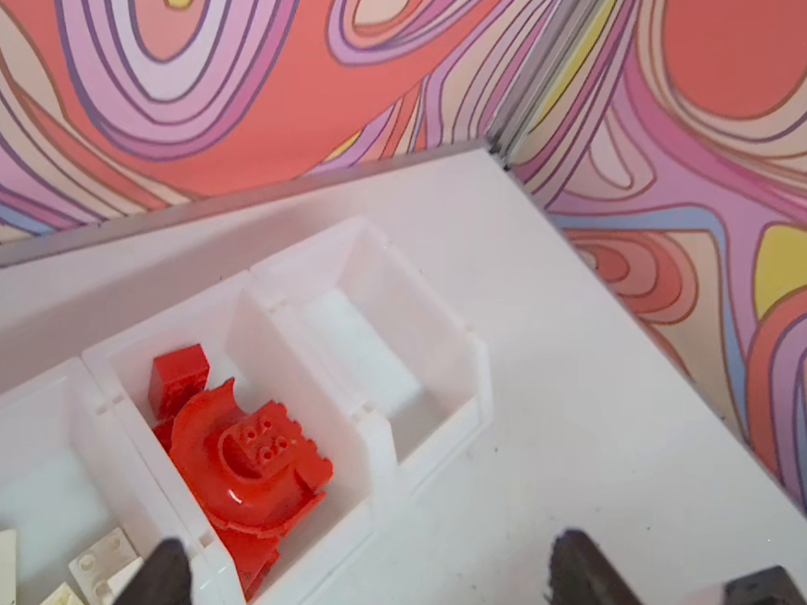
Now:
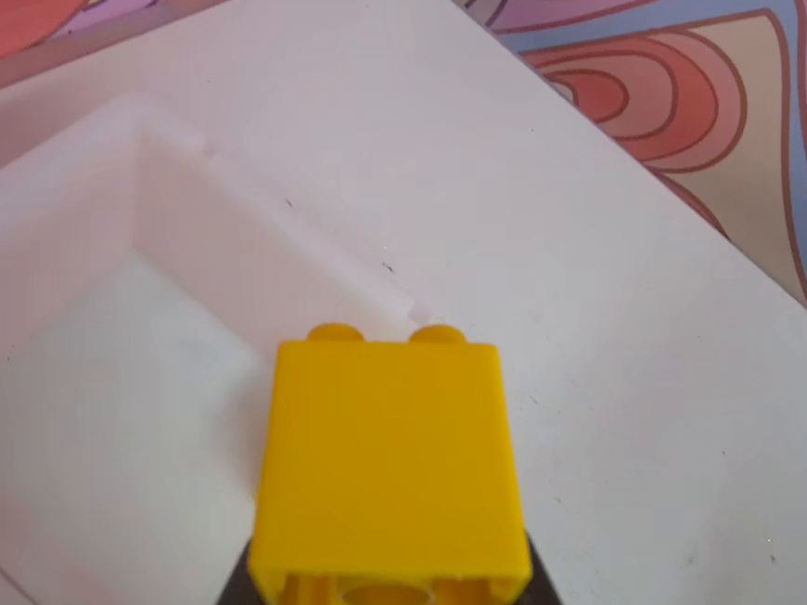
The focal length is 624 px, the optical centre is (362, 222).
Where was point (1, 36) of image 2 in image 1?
[281, 172]
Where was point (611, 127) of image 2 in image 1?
[618, 287]
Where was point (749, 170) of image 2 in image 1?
[701, 328]
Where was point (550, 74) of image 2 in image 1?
[582, 245]
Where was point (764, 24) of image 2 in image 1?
[706, 238]
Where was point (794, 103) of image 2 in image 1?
[725, 289]
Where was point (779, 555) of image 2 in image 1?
[654, 528]
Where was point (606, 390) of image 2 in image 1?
[568, 418]
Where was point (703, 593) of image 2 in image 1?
[600, 526]
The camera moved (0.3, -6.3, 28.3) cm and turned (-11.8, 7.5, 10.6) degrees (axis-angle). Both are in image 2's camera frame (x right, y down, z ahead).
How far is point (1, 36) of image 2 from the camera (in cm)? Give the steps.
Match in image 1: (281, 172)
Lens distortion: small, but non-square pixels can throw off triangulation
Depth ≈ 32.4 cm
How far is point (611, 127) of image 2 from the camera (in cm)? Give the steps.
Match in image 1: (618, 287)
Lens distortion: small
With the camera's turn undone = (618, 287) rotated by (11.8, -7.5, -10.6) degrees = (524, 119)
Disparity in x = 524 - 611 = -87 px
Pixels from centre = 524 - 362 = 162 px
Depth = (focal length × move right - pixels from centre × move ahead) / disparity = (624 × 0.3 - 162 × 28.3) / (-87) = (187.2 - 4584.6) / (-87) = -4397.4 / (-87) = 50.5 cm
